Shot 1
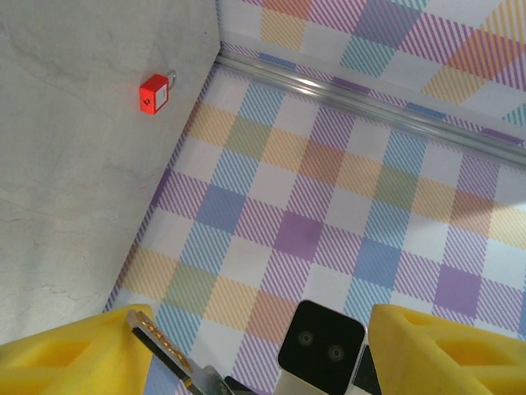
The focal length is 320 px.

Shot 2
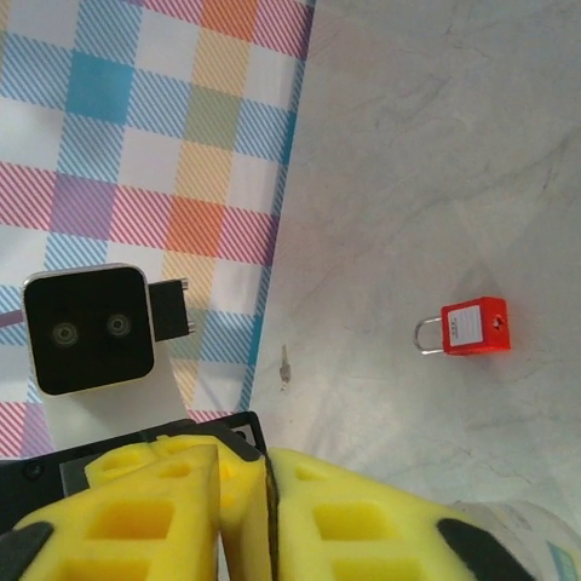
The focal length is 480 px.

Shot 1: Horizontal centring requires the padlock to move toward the right.
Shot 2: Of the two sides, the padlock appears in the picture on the right.
